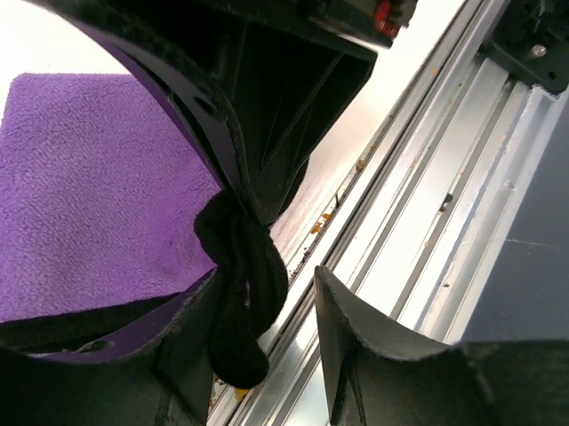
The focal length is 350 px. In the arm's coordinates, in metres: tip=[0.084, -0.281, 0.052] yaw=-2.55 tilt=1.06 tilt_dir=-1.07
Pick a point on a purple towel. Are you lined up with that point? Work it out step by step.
Purple towel: at (105, 188)
Where the gripper would land if it went straight down: (271, 272)
Error right in the image ≈ -0.081 m
Error up in the image ≈ 0.042 m
Image right, in the arm's axes = (cos(yaw), sin(yaw)) = (cos(-2.55), sin(-2.55)) = (-0.830, -0.558)
Image up, in the arm's axes = (-sin(yaw), cos(yaw)) = (0.558, -0.830)
Move = error right × image right + error up × image up = -0.081 × (-0.830, -0.558) + 0.042 × (0.558, -0.830) = (0.091, 0.010) m
Goal = tip + move = (0.084, -0.281) + (0.091, 0.010) = (0.175, -0.271) m
Length of the move = √(0.091² + 0.010²) = 0.092 m
Lined up (within 0.02 m)? 0.092 ≥ 0.02, so no
